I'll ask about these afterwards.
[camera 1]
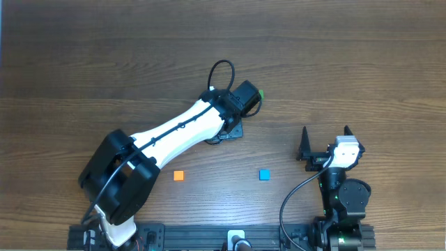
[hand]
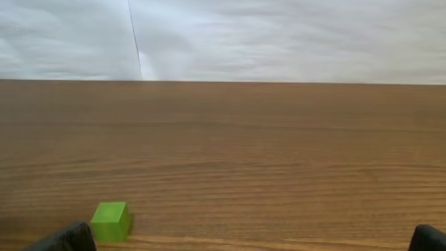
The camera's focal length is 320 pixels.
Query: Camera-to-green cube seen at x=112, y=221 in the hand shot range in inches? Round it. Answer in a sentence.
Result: That's 11 in.
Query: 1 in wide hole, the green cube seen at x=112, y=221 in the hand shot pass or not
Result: no
